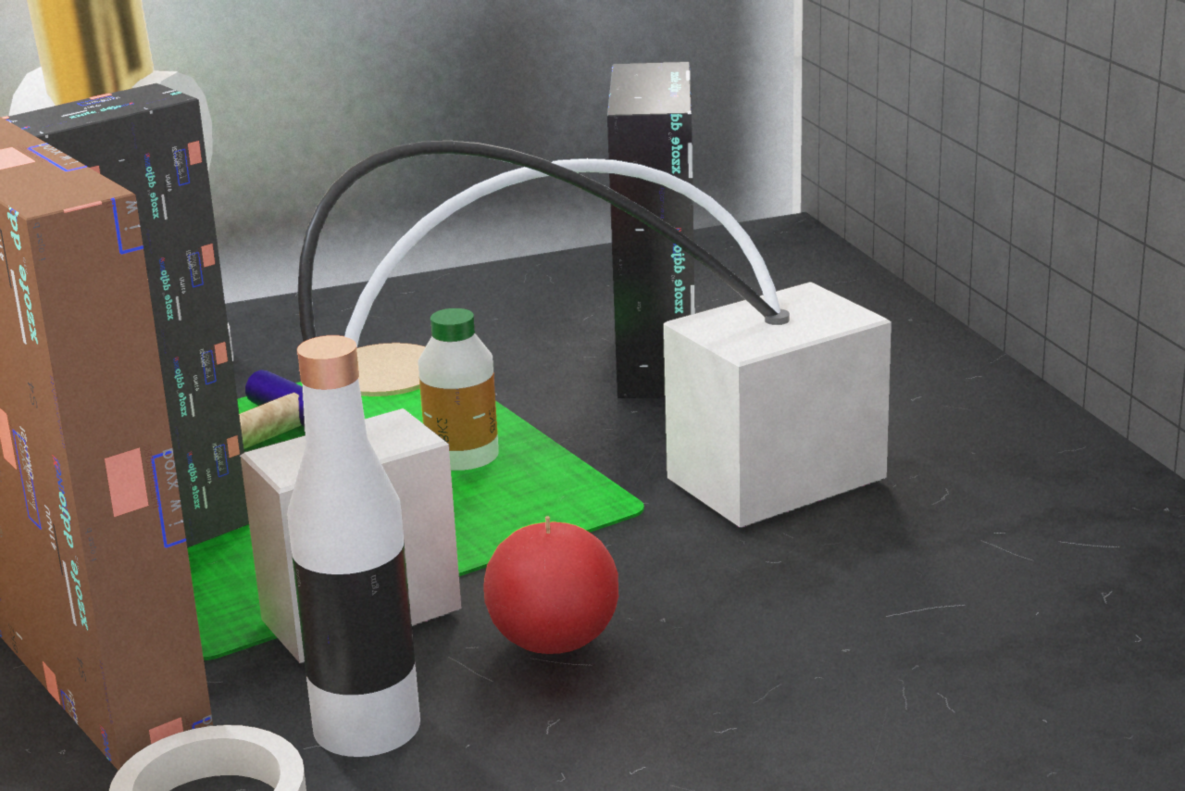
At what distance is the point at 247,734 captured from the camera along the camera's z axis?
1.020 metres

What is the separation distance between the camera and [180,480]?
123.5 centimetres

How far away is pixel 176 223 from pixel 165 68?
504mm

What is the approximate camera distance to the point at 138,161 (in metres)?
1.146

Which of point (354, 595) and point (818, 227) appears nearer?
point (354, 595)

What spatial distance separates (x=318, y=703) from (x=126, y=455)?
17.6 centimetres

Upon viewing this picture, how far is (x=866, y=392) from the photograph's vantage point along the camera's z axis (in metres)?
1.266

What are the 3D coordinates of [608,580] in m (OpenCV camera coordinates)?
(0.009, 0.107, 1.103)

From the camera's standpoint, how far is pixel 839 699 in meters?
1.071

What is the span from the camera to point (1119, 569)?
1.189 m

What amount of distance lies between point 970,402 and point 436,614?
0.475m

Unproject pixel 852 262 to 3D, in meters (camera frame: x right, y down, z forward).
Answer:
(0.231, -0.118, 1.689)

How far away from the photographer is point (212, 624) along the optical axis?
1166 mm

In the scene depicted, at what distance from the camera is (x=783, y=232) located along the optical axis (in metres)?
1.767

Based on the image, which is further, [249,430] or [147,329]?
[249,430]

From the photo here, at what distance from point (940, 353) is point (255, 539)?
613mm

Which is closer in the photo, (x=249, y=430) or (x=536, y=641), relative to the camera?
(x=536, y=641)
